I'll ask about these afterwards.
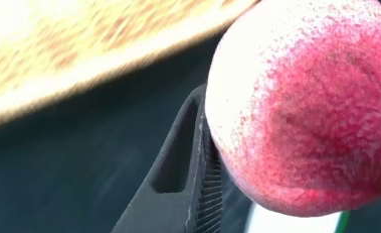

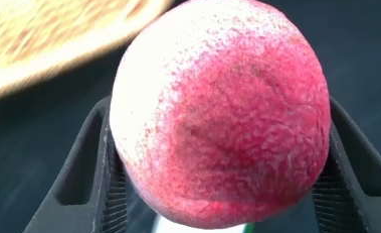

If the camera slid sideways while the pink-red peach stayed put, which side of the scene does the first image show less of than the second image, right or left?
right
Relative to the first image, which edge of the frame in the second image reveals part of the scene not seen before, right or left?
right
